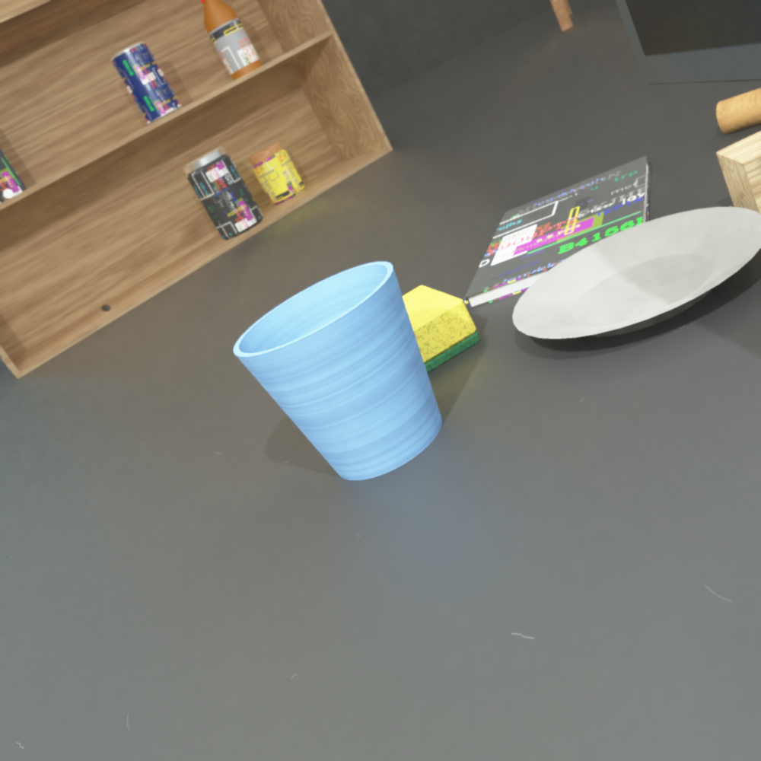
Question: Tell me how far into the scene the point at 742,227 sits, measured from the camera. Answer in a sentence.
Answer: I'd say 43.3 cm.

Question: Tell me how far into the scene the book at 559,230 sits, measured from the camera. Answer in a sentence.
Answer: I'd say 59.5 cm.

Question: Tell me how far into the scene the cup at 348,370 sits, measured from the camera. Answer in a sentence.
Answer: I'd say 38.4 cm.

